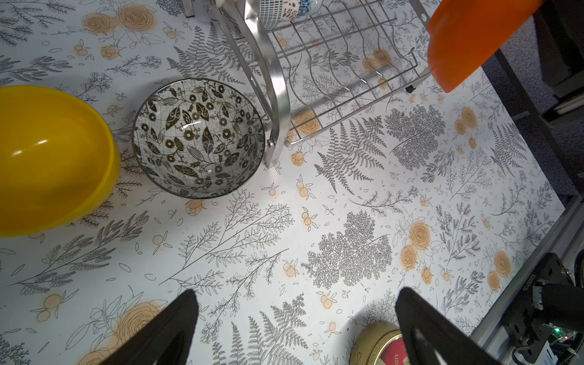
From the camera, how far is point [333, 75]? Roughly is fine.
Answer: Around 34 centimetres.
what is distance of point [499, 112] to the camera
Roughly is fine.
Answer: Looks like 47 centimetres.
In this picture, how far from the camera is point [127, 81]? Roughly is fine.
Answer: It's roughly 24 centimetres from the lens.
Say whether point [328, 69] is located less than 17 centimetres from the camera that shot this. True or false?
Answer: false
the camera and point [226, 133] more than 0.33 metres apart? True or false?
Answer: false
